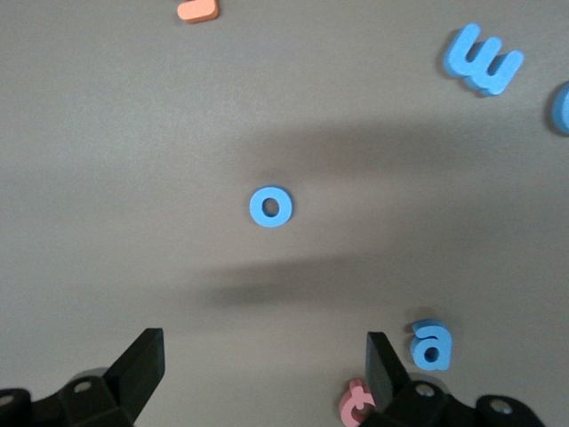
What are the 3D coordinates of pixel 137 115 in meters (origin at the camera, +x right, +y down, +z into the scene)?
(-0.087, -0.059, 0.200)

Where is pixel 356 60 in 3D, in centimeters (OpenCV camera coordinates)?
(3.8, -8.6, 18.9)

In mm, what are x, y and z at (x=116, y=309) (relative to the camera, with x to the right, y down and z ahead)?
(-115, 62, 230)

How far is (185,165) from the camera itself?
20.6cm

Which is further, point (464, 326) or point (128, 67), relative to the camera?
point (464, 326)

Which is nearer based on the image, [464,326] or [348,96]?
[348,96]

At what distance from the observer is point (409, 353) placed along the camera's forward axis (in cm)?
23.3

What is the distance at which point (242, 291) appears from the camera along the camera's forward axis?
225mm

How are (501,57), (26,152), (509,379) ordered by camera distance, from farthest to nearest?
1. (509,379)
2. (26,152)
3. (501,57)

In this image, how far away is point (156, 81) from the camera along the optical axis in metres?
0.20

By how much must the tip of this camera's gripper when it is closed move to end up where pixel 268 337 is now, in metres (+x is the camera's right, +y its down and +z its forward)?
(-0.002, 0.019, 0.068)

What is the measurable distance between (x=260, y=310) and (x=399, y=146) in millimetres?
134

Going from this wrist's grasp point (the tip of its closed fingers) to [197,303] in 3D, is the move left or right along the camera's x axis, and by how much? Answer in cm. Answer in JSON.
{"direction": "left", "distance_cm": 4.9}

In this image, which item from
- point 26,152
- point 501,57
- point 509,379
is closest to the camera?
point 501,57

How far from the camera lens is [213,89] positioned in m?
0.20

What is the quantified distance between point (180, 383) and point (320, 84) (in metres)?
0.22

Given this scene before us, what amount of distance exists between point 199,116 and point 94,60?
66 millimetres

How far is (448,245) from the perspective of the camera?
213mm

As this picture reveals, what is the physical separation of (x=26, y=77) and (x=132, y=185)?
0.08m

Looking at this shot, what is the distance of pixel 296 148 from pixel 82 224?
14.3 cm

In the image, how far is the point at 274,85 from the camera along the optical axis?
0.636ft

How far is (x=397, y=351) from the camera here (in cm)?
23.3

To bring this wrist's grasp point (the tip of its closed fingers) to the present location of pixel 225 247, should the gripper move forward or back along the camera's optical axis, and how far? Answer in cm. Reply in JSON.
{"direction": "forward", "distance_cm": 5.4}

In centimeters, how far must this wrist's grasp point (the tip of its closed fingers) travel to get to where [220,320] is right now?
7.5

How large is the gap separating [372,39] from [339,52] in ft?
0.06

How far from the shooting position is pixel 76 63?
0.635 ft

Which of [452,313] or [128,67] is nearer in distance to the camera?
[128,67]
